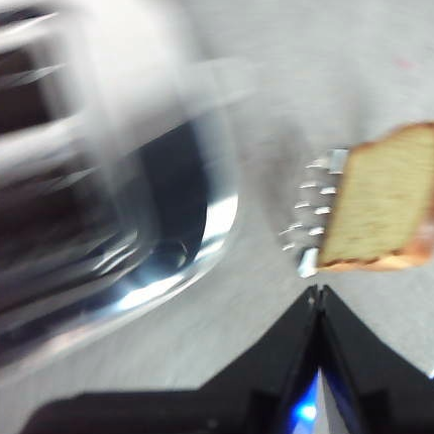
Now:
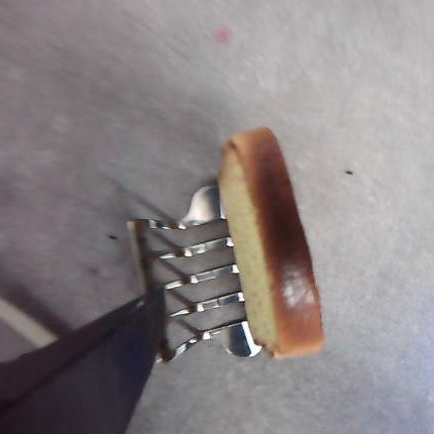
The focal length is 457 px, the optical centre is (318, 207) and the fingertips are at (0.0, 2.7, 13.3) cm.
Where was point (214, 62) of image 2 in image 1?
[388, 76]
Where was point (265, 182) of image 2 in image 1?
out of view
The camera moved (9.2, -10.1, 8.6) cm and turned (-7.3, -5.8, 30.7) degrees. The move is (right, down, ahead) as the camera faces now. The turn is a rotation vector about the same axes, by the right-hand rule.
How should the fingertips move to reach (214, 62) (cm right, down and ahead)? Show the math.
In image 1: (388, 76)
Lens distortion: small
Corrected for the turn = (388, 76) rotated by (7.3, 5.8, -30.7) degrees = (340, -21)
Disparity in x = 340 - 214 = 126 px
Pixels from centre = 340 - 318 = 22 px
Depth = (focal length * move right - pixels from centre * move ahead) / disparity = (457 * 9.2 - 22 * 8.6) / 126 = (4204.4 - 189.2) / 126 = 4015.2 / 126 = 31.9 cm
Right of the camera = (x - centre x) * depth / focal length = (214 - 318) * 31.9 / 457 = -7.3 cm
Down from the camera = (y - centre y) * depth / focal length = (62 - 207) * 31.9 / 457 = -10.1 cm
Offset = (right, down, depth) - fingertips = (-7.3, -10.1, 31.9) - (0.0, 2.7, 13.3) = (-7.3, -12.8, 18.6) cm
If I closed now, would that point be between the fingertips? no
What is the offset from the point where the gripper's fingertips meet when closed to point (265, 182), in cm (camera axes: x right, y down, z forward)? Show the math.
In image 1: out of view, so can't triangulate
Depth by eye ~ 17.9 cm
Right of the camera = (x - centre x) * depth / focal length = (265 - 318) * 17.9 / 457 = -2.1 cm
Down from the camera = (y - centre y) * depth / focal length = (182 - 207) * 17.9 / 457 = -1.0 cm
Offset = (right, down, depth) - fingertips = (-2.1, -1.0, 17.9) - (0.0, 2.7, 13.3) = (-2.1, -3.7, 4.6) cm
If I closed now, would that point be between the fingertips? no
